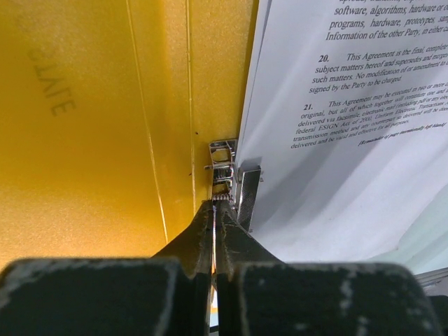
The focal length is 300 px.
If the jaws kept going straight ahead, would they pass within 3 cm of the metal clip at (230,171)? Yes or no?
yes
